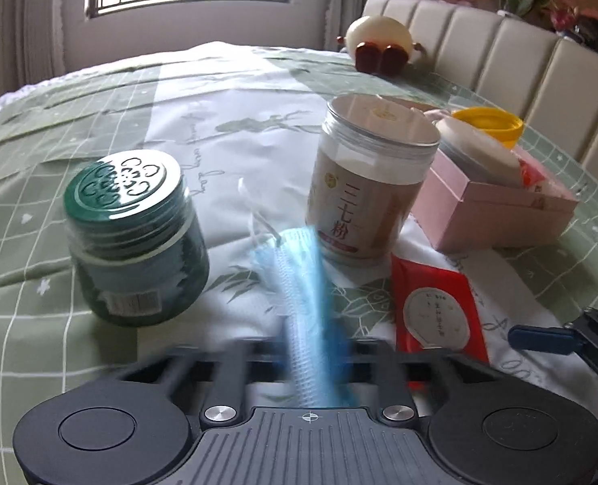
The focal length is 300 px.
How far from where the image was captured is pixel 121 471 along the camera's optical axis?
3.6cm

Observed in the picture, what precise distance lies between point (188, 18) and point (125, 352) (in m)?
2.067

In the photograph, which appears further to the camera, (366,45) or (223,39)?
(223,39)

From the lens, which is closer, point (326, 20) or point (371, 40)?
point (371, 40)

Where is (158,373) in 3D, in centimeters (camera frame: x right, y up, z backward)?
(-4.2, -3.8, -7.6)

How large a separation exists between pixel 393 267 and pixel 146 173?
16.7cm

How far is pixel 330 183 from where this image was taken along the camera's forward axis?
0.179m

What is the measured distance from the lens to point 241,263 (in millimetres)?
199

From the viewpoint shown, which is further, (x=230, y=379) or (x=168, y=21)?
(x=168, y=21)

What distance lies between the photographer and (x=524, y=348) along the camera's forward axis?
0.153 meters

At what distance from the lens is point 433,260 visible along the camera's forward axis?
218 millimetres

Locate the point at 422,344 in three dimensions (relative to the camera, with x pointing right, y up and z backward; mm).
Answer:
(69, -58, -154)

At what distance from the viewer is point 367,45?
738 mm

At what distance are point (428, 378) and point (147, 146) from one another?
34.4cm

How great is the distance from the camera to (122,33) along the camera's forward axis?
1.310 m

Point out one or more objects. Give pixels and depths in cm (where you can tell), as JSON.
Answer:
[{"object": "blue face mask", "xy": [304, 293]}, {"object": "tall clear jar", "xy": [369, 188]}, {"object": "plush toy", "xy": [379, 39], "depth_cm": 74.7}, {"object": "green jar", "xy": [135, 241], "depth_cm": 11.7}]

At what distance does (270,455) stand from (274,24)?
7.230ft

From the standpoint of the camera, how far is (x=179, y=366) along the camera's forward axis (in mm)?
76
